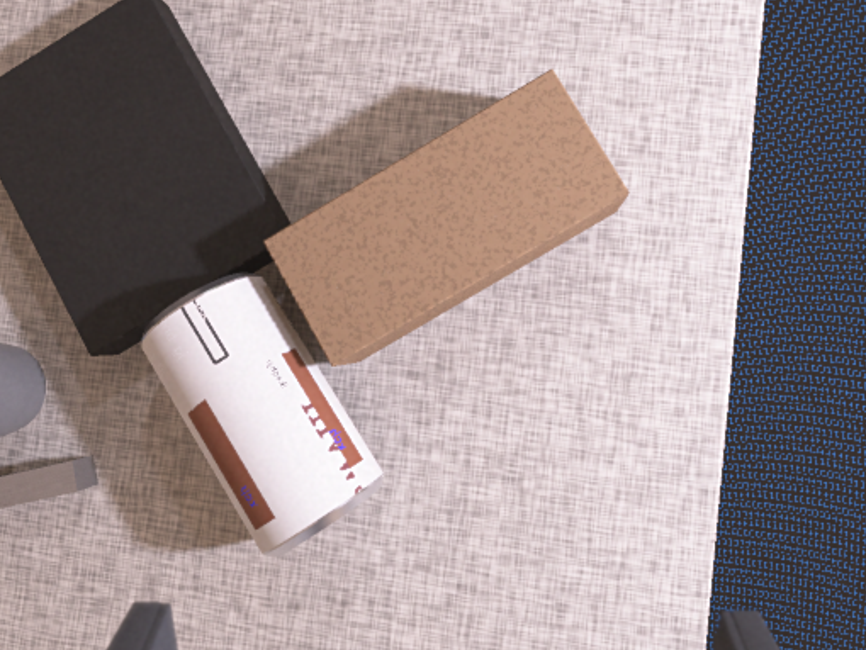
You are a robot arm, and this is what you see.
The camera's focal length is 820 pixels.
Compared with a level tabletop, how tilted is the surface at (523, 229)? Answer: 0°.
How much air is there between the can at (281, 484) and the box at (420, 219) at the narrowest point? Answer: 1.3 centimeters.
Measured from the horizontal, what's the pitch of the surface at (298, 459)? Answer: 23°.
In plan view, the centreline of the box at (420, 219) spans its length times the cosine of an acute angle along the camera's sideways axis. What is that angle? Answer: 30°.
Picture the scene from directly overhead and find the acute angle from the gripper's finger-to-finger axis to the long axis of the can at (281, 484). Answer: 56°.
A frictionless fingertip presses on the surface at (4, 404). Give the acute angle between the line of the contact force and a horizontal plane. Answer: 1°.
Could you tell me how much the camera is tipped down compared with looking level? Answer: 83°.
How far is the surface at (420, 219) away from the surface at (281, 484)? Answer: 13.1 centimeters.
